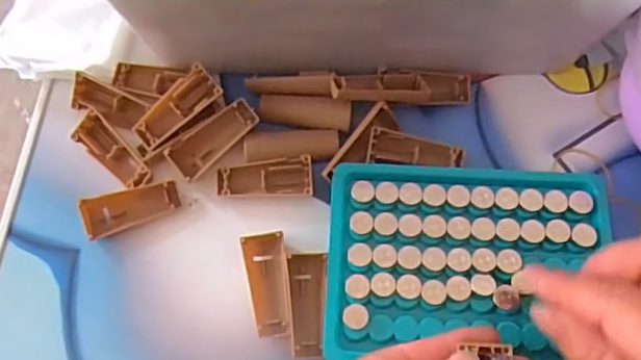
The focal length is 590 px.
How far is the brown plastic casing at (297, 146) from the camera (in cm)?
30.7
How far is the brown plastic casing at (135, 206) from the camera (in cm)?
29.9
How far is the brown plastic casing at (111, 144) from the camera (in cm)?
30.8
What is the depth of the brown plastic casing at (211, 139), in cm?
30.7
